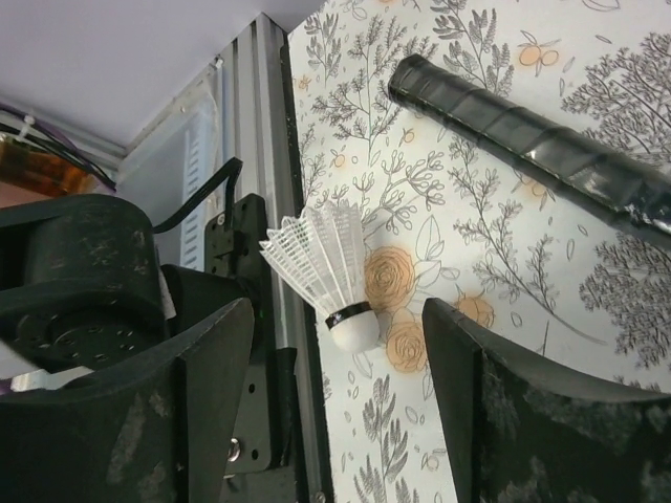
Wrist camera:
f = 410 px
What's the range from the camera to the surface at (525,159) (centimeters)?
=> About 17.8 centimeters
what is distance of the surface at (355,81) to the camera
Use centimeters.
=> About 29.7 centimeters
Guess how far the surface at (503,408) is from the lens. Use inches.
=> About 3.1 inches
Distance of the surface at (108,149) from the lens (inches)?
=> About 21.1 inches
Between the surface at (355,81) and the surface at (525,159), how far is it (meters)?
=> About 0.162 meters
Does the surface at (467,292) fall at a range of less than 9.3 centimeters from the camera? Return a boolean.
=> False
